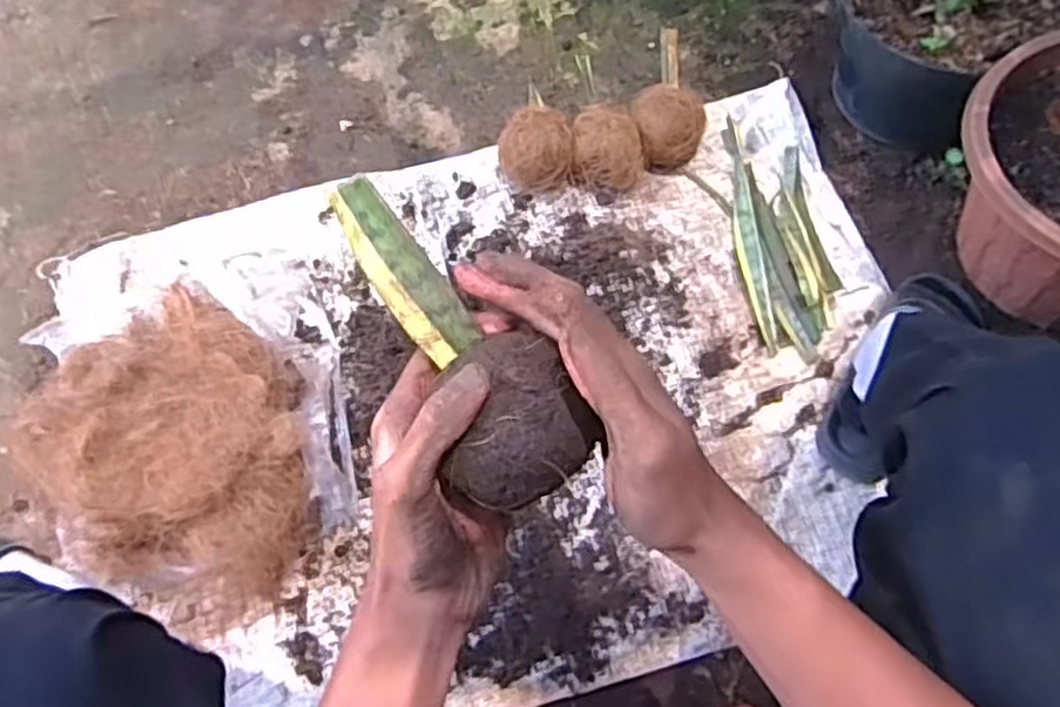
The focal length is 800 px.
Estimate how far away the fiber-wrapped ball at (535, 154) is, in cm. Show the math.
Endpoints: (532, 103), (532, 195)
True size ≈ 11.5 cm
Apparent size = 195 − 103 = 92 px
Depth = focal length × true size / apparent size = 800 × 11.5 / 92 = 100.0 cm
